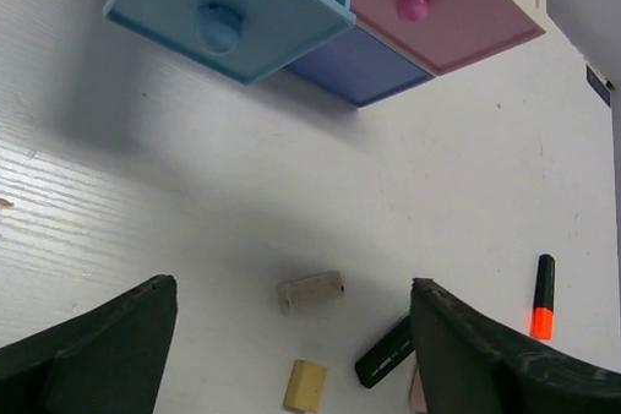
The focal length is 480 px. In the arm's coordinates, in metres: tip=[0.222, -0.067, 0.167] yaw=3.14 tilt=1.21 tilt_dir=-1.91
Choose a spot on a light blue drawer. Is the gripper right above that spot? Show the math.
Light blue drawer: at (221, 9)
Where the gripper would land: (111, 304)
Error right in the image ≈ -0.011 m (measured in the arm's xy plane; from this camera angle, the point appears right of the landing spot)
Error up in the image ≈ 0.109 m
Image right, in the arm's axes = (cos(yaw), sin(yaw)) = (cos(3.14), sin(3.14)) = (-1.000, 0.002)
Image up, in the arm's axes = (-sin(yaw), cos(yaw)) = (-0.002, -1.000)
Move = error right × image right + error up × image up = -0.011 × (-1.000, 0.002) + 0.109 × (-0.002, -1.000) = (0.011, -0.109) m
Goal = tip + move = (0.222, -0.067) + (0.011, -0.109) = (0.233, -0.176) m
Length of the move = √(0.011² + (-0.109)²) = 0.110 m
Lined up (within 0.02 m)? 0.110 ≥ 0.02, so no
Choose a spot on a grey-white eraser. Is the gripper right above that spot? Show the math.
Grey-white eraser: at (310, 290)
Where the gripper would land: (111, 304)
Error right in the image ≈ 0.136 m
Error up in the image ≈ 0.015 m
Image right, in the arm's axes = (cos(yaw), sin(yaw)) = (cos(3.14), sin(3.14)) = (-1.000, 0.002)
Image up, in the arm's axes = (-sin(yaw), cos(yaw)) = (-0.002, -1.000)
Move = error right × image right + error up × image up = 0.136 × (-1.000, 0.002) + 0.015 × (-0.002, -1.000) = (-0.136, -0.015) m
Goal = tip + move = (0.222, -0.067) + (-0.136, -0.015) = (0.086, -0.082) m
Length of the move = √((-0.136)² + (-0.015)²) = 0.137 m
Lined up (within 0.02 m)? 0.137 ≥ 0.02, so no
